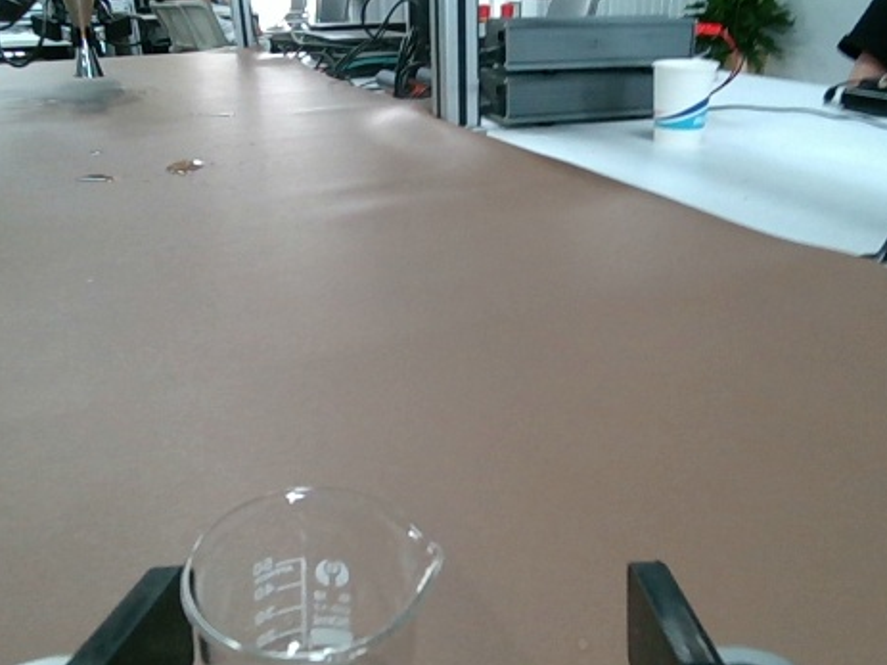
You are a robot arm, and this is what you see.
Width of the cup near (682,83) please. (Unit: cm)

5.6

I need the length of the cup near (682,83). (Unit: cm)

9.1

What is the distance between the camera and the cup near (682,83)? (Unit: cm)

78.8

